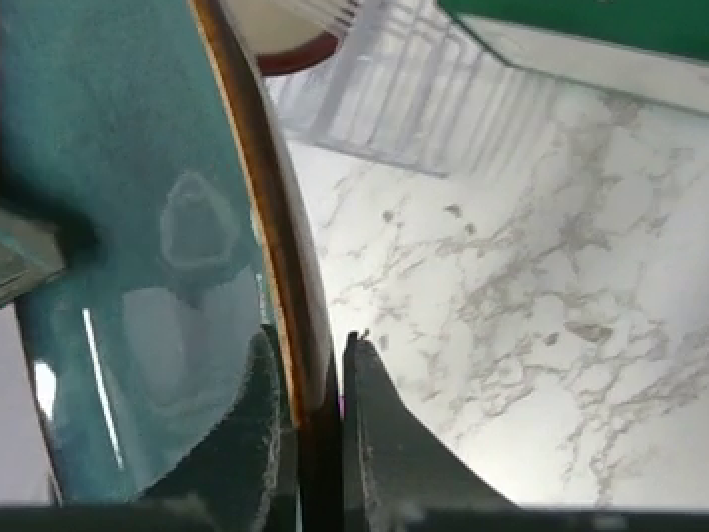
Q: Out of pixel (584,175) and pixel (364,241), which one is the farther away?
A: It would be pixel (364,241).
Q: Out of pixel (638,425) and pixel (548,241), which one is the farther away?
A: It would be pixel (548,241).
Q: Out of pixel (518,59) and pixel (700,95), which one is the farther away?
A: It would be pixel (518,59).
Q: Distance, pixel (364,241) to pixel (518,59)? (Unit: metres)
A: Estimated: 0.165 metres.
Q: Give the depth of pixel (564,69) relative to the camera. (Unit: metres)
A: Maybe 0.392 metres.
